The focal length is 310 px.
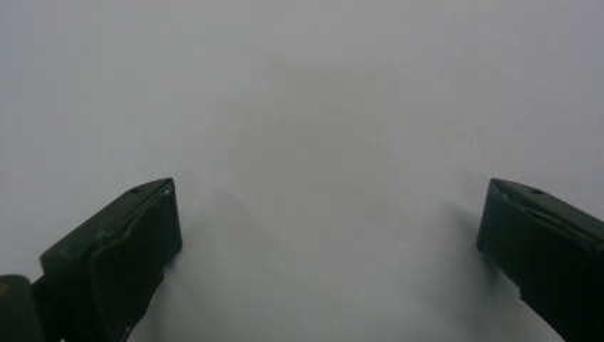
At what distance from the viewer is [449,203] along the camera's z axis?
0.116 m

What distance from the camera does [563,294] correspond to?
0.207ft

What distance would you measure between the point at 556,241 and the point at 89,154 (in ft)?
0.487

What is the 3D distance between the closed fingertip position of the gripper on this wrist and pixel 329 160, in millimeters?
14

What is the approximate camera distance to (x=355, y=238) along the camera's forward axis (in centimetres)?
11.1

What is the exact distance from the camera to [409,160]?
0.122 metres

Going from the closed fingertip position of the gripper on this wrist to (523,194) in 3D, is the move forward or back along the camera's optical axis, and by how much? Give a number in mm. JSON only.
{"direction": "back", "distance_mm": 39}

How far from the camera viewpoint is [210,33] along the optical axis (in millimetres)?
140

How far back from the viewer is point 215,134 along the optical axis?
0.410 feet

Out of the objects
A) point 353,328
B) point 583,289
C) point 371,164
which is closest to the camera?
point 583,289

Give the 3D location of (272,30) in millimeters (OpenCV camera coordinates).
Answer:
(-13, -64, 140)

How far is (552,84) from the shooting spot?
0.131 metres

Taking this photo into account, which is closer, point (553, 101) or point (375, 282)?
point (375, 282)

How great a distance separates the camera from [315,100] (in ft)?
0.426

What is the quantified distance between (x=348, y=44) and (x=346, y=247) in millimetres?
87

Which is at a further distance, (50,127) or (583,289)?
(50,127)

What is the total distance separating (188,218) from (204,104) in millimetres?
48

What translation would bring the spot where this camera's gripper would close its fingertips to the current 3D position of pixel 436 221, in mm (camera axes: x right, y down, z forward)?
(41, 12, 1)

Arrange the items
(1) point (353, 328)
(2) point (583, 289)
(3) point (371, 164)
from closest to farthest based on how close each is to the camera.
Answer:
(2) point (583, 289) → (1) point (353, 328) → (3) point (371, 164)

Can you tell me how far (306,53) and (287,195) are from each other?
0.064m

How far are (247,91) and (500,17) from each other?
12.3 centimetres

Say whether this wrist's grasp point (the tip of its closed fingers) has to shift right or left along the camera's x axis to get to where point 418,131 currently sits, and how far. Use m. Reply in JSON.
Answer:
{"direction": "right", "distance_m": 0.038}

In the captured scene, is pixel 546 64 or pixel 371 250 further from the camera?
pixel 546 64

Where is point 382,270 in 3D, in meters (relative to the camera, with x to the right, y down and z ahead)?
(0.028, 0.034, 0.107)

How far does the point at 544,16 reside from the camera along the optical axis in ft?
0.474

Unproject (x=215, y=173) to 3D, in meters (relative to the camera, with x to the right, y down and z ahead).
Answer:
(-0.033, 0.001, 0.120)

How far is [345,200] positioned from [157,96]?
8.9 cm
